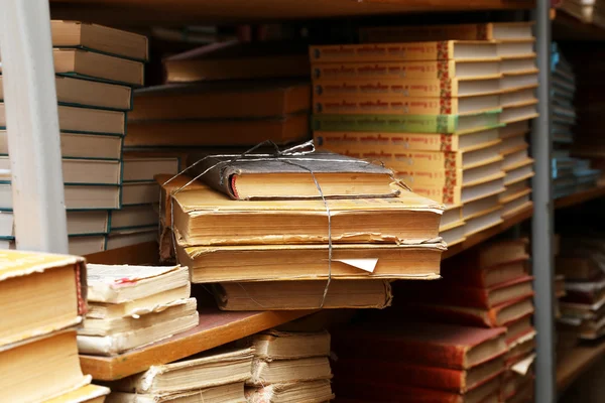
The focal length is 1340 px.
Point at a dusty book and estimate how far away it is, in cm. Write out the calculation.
Position in the image: (300, 220)
Edges: (169, 220), (440, 218)
Apparent span = sqrt((440 - 169)^2 + (220 - 218)^2) = 271 px
Real span: about 21.4 cm
Depth = focal length * real span / apparent span = 1340 * 21.4 / 271 = 105.8 cm
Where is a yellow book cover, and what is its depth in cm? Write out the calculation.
Position in the image: (405, 50)
Edges: (309, 54), (496, 48)
Apparent span = sqrt((496 - 309)^2 + (54 - 48)^2) = 187 px
Real span: about 19.2 cm
Depth = focal length * real span / apparent span = 1340 * 19.2 / 187 = 137.6 cm
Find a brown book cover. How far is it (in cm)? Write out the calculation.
Position in the image: (293, 175)
Edges: (189, 171), (392, 179)
Apparent span = sqrt((392 - 189)^2 + (179 - 171)^2) = 203 px
Real span: about 16.9 cm
Depth = focal length * real span / apparent span = 1340 * 16.9 / 203 = 111.6 cm
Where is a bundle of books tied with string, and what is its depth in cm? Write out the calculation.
Position in the image: (297, 230)
Edges: (160, 218), (445, 246)
Apparent span = sqrt((445 - 160)^2 + (246 - 218)^2) = 286 px
Real span: about 22.9 cm
Depth = focal length * real span / apparent span = 1340 * 22.9 / 286 = 107.3 cm
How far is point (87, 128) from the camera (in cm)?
114.1
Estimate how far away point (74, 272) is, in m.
0.901
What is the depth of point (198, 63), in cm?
150.7
